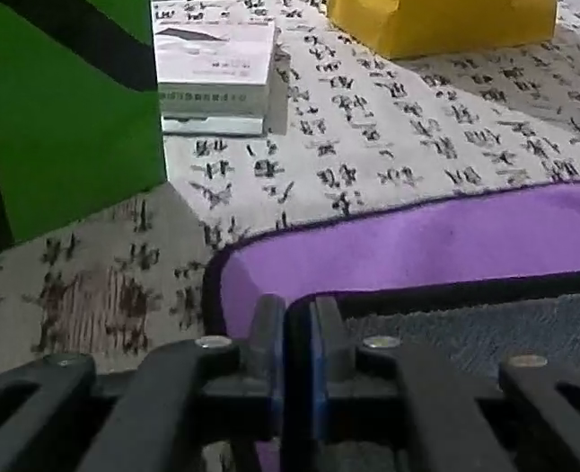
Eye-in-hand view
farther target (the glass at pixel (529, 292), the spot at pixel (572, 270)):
Not visible
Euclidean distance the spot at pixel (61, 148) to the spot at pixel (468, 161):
22.1 centimeters
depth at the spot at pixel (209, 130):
38.8 centimeters
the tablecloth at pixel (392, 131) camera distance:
39.8 centimeters
